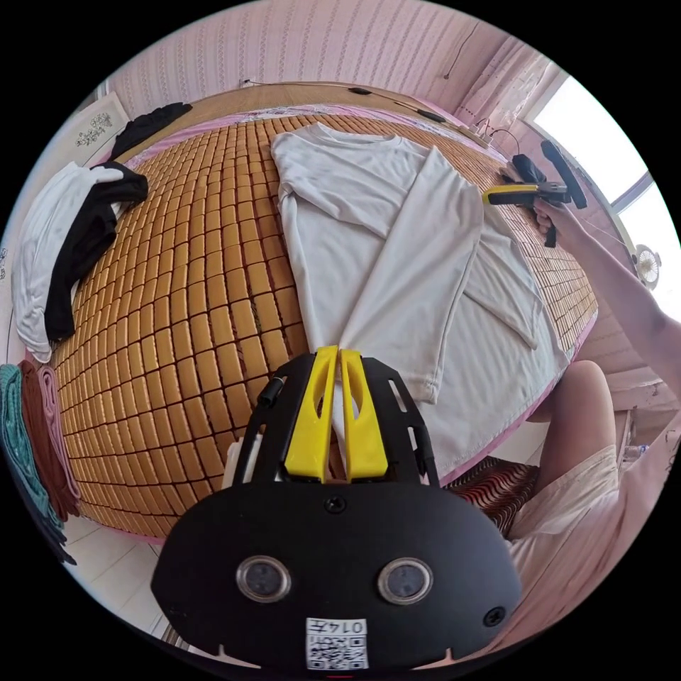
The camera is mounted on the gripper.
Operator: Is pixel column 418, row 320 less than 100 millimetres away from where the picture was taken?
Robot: No
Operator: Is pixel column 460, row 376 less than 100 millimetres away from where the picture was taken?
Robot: No
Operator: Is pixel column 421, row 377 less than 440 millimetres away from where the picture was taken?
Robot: Yes
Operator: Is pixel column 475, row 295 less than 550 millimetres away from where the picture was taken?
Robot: Yes
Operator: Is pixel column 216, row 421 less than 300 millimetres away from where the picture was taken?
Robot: Yes
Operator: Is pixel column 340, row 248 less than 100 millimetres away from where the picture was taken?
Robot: No
